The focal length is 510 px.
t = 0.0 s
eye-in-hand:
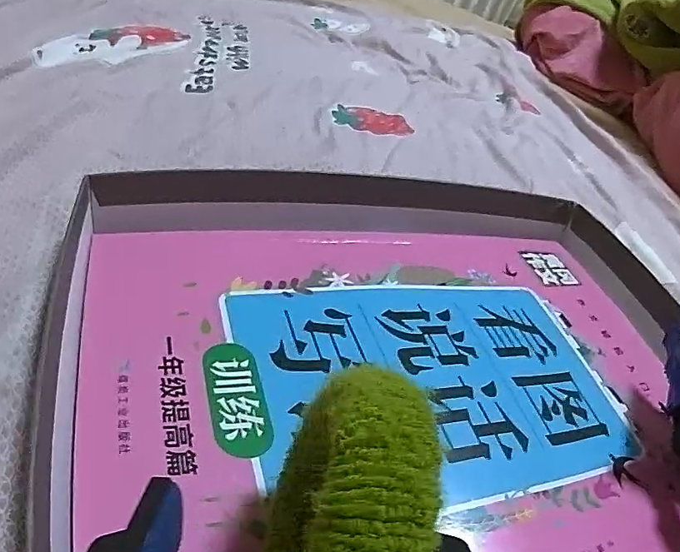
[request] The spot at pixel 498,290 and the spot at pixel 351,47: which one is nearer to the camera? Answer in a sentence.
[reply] Between the spot at pixel 498,290 and the spot at pixel 351,47, the one closer to the camera is the spot at pixel 498,290.
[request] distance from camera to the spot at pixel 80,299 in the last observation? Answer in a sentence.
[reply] The distance between the lens and the spot at pixel 80,299 in the last observation is 0.189 m.
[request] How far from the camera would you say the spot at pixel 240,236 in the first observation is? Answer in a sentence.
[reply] The range from the camera to the spot at pixel 240,236 in the first observation is 0.250 m.
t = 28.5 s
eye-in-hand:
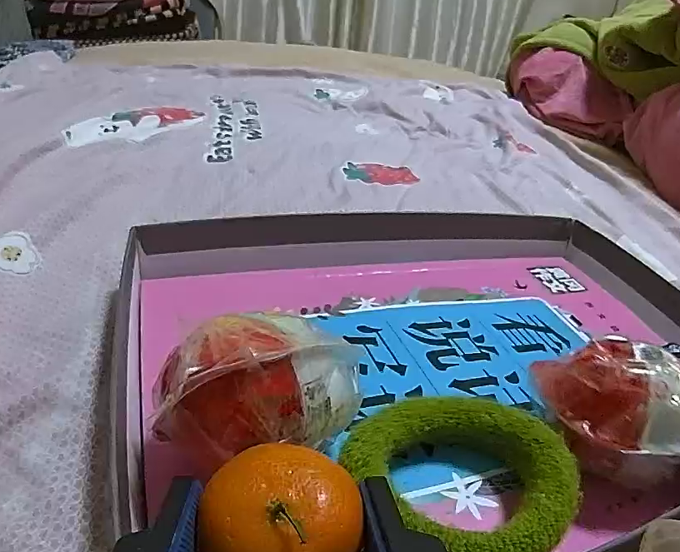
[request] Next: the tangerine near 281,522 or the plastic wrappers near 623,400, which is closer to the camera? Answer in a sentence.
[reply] The nearer to the camera, of the tangerine near 281,522 and the plastic wrappers near 623,400, is the tangerine.
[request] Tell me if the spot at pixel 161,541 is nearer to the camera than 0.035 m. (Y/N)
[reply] N
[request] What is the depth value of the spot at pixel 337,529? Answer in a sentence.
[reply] The spot at pixel 337,529 is at a depth of 0.095 m.
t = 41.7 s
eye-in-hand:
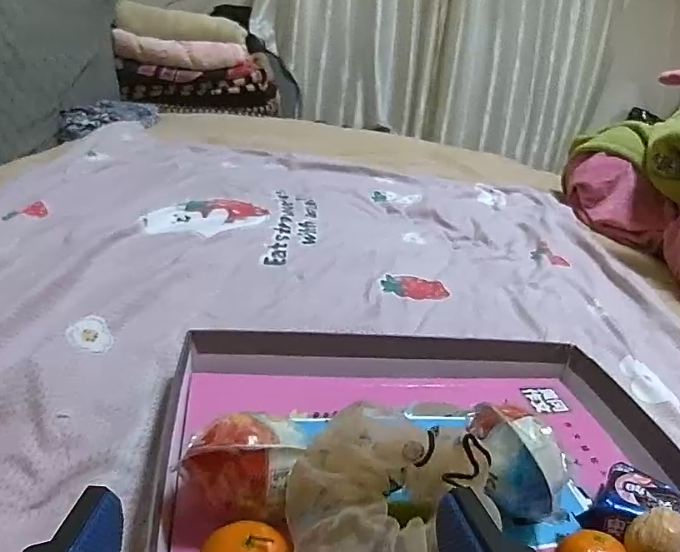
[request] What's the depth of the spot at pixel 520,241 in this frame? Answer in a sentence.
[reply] Along the camera's viewing axis, the spot at pixel 520,241 is 0.730 m out.
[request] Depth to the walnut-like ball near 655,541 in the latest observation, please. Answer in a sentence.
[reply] The walnut-like ball near 655,541 in the latest observation lies at roughly 0.176 m from the camera.
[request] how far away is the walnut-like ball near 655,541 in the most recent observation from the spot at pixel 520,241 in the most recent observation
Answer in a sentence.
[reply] The walnut-like ball near 655,541 in the most recent observation lies at a distance from the spot at pixel 520,241 in the most recent observation of about 0.590 m.
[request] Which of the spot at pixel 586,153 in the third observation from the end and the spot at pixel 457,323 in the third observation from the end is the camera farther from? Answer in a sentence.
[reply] Checking the spot at pixel 586,153 in the third observation from the end against the spot at pixel 457,323 in the third observation from the end, the farther from the camera turns out to be the spot at pixel 586,153 in the third observation from the end.
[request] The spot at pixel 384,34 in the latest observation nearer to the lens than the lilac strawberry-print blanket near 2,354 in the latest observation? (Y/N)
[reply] N
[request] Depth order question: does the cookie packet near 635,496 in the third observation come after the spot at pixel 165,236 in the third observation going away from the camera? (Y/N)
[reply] N
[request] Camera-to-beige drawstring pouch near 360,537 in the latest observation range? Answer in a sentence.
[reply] The beige drawstring pouch near 360,537 in the latest observation sits 0.166 m from the camera.
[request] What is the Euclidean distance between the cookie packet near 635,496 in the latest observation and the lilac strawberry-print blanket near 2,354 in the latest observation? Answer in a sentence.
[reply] Measured point to point, the cookie packet near 635,496 in the latest observation and the lilac strawberry-print blanket near 2,354 in the latest observation are 0.396 m apart.
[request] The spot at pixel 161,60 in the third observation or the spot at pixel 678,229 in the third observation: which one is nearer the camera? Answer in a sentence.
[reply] Depth-wise, of the spot at pixel 161,60 in the third observation and the spot at pixel 678,229 in the third observation, the nearer is the spot at pixel 678,229 in the third observation.
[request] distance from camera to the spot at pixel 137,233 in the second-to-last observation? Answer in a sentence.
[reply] The distance from the camera to the spot at pixel 137,233 in the second-to-last observation is 0.261 m.
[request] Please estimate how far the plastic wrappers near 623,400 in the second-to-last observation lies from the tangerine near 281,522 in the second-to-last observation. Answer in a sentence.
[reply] The distance from the plastic wrappers near 623,400 in the second-to-last observation to the tangerine near 281,522 in the second-to-last observation is 0.124 m.
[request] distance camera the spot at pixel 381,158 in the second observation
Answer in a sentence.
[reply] In camera coordinates, the spot at pixel 381,158 in the second observation has a depth of 0.509 m.
